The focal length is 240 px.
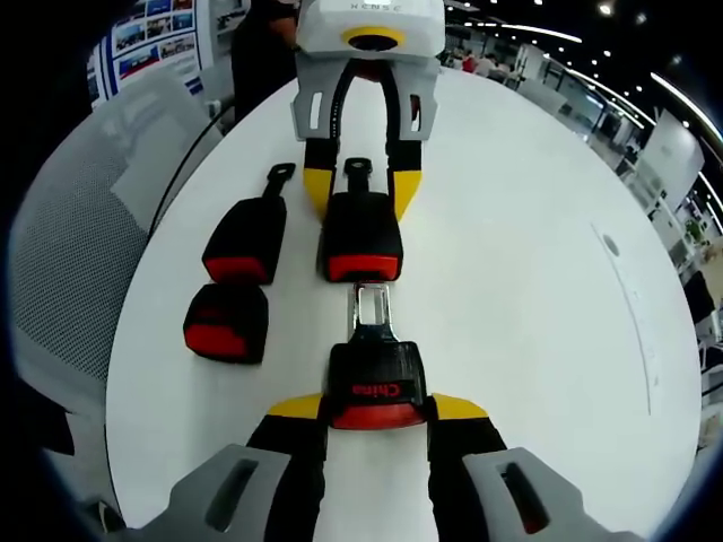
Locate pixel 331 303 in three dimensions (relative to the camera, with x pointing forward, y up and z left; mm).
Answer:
(160, -16, 25)

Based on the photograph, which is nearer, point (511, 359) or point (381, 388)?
point (381, 388)

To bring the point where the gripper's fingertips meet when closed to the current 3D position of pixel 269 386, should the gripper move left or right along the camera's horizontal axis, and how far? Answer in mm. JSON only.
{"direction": "left", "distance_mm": 66}

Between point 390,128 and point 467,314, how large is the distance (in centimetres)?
14.9

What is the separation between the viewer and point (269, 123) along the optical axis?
32.3 cm

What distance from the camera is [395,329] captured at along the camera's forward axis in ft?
0.503

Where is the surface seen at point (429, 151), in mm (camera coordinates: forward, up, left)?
(277, 168, -80)

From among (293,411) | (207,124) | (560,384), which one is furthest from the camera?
(207,124)

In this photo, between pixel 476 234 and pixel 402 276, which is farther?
pixel 476 234

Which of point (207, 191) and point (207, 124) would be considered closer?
point (207, 191)

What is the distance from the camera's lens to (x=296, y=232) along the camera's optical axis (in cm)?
19.1

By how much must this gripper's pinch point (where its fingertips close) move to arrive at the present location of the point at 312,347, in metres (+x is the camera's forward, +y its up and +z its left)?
(0.018, 0.019, 0.040)

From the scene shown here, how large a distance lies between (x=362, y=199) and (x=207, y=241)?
5.80 inches

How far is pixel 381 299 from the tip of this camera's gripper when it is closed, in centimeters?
6.0

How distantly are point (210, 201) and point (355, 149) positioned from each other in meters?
0.184

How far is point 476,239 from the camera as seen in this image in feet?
0.653

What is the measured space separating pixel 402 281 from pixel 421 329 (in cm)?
3.8

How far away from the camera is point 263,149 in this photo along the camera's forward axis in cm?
27.0

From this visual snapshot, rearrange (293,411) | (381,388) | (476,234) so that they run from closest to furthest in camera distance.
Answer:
(293,411) → (381,388) → (476,234)

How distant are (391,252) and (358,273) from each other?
0.026m

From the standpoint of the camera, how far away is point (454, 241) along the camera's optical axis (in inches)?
7.73

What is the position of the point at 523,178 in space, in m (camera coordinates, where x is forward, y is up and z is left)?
(0.273, 0.146, -0.224)

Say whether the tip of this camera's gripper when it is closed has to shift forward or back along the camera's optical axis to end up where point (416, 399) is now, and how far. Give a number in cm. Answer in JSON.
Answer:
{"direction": "back", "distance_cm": 2.0}

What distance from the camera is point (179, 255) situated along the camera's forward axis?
0.174m

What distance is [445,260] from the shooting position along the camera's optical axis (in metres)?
0.185

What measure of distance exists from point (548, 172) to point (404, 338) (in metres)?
0.405

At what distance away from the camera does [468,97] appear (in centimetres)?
51.1
